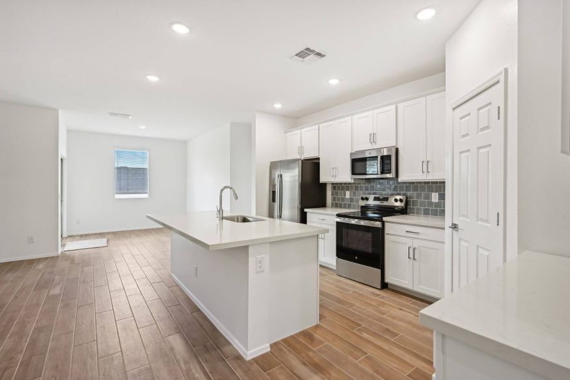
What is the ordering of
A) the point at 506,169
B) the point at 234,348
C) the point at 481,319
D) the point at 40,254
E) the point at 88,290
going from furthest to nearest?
the point at 40,254, the point at 88,290, the point at 234,348, the point at 506,169, the point at 481,319

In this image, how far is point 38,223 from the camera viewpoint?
494 centimetres

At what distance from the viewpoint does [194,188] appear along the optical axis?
8208mm

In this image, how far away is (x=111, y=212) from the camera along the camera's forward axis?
7.61m

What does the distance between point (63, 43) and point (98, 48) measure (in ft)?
0.98

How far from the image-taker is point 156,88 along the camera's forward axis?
158 inches

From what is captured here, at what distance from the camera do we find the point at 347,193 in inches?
183

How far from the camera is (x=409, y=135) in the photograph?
3.43 meters

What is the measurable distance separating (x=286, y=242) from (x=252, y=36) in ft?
6.30

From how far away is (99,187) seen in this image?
746 centimetres

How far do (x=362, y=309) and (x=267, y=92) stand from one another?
10.4 ft

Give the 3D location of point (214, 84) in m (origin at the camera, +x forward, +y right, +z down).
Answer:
(3.85, -0.96, -1.45)

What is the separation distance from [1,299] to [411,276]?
15.0 feet

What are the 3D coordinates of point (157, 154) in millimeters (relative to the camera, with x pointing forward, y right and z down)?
(8313, -3751, -1060)

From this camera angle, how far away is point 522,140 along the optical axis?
1.59 meters

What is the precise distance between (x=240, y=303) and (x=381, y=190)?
9.01ft

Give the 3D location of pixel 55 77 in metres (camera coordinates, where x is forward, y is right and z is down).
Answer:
(3.59, -2.91, -1.42)

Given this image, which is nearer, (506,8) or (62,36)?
(506,8)

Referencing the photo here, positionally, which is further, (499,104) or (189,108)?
(189,108)

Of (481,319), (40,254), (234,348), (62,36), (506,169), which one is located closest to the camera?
(481,319)

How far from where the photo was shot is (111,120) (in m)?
5.96

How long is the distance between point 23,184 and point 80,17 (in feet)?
12.9
